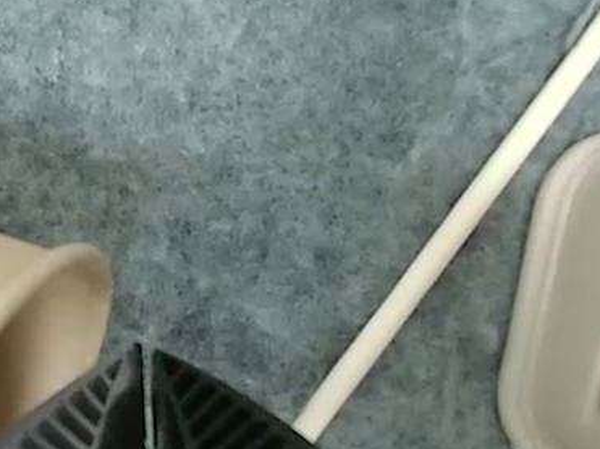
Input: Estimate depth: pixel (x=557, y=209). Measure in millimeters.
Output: around 162 millimeters
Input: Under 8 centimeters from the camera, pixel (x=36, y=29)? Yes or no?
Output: no
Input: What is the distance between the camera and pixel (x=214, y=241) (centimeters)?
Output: around 14.9 centimeters
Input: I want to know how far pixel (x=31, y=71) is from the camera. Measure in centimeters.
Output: around 14.4 centimeters
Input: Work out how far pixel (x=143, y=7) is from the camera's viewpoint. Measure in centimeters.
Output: around 14.7 centimeters
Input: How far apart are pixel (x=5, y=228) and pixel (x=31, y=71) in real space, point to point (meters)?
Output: around 0.032 meters
